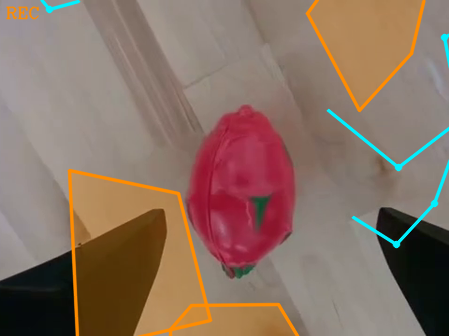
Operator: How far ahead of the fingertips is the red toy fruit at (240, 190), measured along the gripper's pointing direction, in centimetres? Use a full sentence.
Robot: Measured along the approach axis, the fingertips are short of the red toy fruit at (240, 190) by 0.6 cm.
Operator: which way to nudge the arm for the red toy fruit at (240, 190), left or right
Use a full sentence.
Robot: To bring the tool in line with the red toy fruit at (240, 190), nudge it left.
